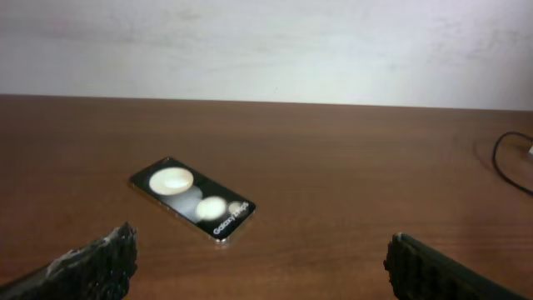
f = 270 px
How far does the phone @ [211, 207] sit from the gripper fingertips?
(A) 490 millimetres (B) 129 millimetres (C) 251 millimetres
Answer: (C)
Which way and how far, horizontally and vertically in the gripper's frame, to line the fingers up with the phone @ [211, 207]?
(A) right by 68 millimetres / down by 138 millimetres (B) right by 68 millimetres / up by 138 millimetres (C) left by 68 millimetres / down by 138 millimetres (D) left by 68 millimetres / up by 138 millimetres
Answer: (C)
